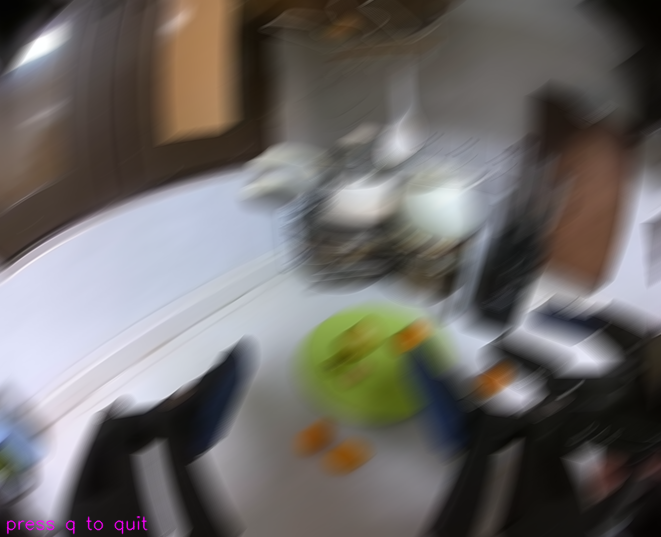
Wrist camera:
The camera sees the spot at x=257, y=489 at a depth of 201 mm.
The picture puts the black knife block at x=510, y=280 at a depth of 350 mm.
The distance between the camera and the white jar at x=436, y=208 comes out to 359 mm.
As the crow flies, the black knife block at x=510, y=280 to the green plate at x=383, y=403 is 291 mm.
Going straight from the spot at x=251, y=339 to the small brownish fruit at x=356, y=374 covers 194 mm.
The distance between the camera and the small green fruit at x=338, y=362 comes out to 338 mm.
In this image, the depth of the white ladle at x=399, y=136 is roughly 427 mm.
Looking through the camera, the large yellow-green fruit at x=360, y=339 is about 350 mm away.
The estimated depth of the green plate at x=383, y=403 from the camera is 290 mm.
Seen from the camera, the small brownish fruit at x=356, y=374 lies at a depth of 316 mm.
